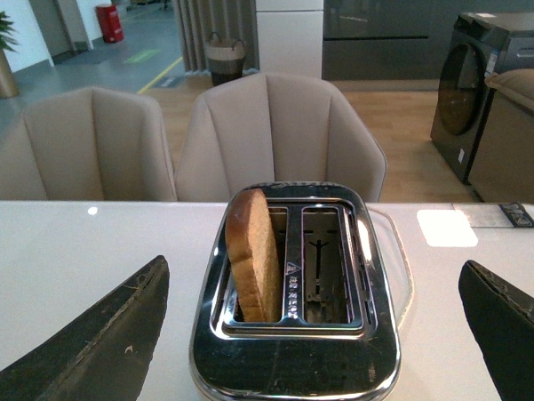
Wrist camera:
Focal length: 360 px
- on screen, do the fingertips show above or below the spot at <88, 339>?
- The fingertips appear above the spot at <88, 339> in the photo.
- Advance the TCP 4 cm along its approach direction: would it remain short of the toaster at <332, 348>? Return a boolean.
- true
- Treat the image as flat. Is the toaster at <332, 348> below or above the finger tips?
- The toaster at <332, 348> appears below the finger tips in the image.
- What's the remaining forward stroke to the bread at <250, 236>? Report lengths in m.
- Close to 0.147 m.
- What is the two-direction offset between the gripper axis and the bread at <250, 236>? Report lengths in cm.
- You'd move 3.5 cm to the left and 9.9 cm down.
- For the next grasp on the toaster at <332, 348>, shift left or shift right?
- Pretty sure it's right.
